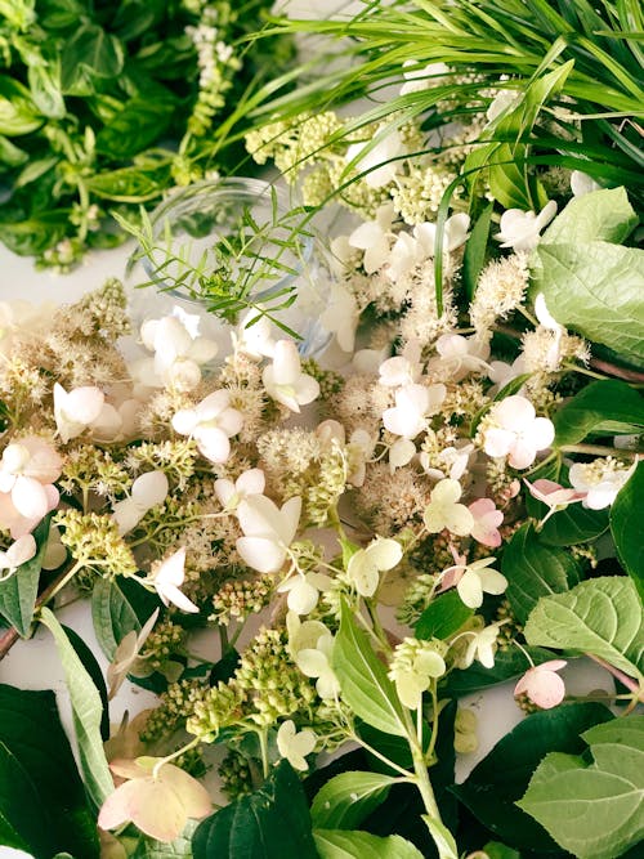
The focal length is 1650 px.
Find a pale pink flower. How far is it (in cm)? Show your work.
Pixel: (153, 799)
Edges: (108, 796), (211, 802)
Apparent size = sqrt((211 - 108)^2 + (802 - 796)^2) = 103 px
Physical size ≈ 3.8 cm
Distance = focal length * physical size / apparent size = 1650 * 3.8 / 103 = 60.9 cm
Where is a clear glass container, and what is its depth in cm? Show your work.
Pixel: (235, 262)
Edges: (150, 233), (327, 290)
Apparent size = sqrt((327 - 150)^2 + (290 - 233)^2) = 186 px
Physical size ≈ 8.5 cm
Distance = focal length * physical size / apparent size = 1650 * 8.5 / 186 = 75.4 cm
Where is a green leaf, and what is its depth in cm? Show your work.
Pixel: (84, 714)
Edges: (45, 608), (102, 804)
Apparent size = sqrt((102 - 45)^2 + (804 - 608)^2) = 204 px
Physical size ≈ 7.8 cm
Distance = focal length * physical size / apparent size = 1650 * 7.8 / 204 = 63.1 cm
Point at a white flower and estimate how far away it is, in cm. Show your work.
Pixel: (267, 531)
Edges: (258, 569), (273, 502)
Apparent size = sqrt((273 - 258)^2 + (569 - 502)^2) = 69 px
Physical size ≈ 2.7 cm
Distance = focal length * physical size / apparent size = 1650 * 2.7 / 69 = 64.6 cm
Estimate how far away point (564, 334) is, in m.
0.67
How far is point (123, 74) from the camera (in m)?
0.81
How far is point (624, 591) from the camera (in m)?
0.63
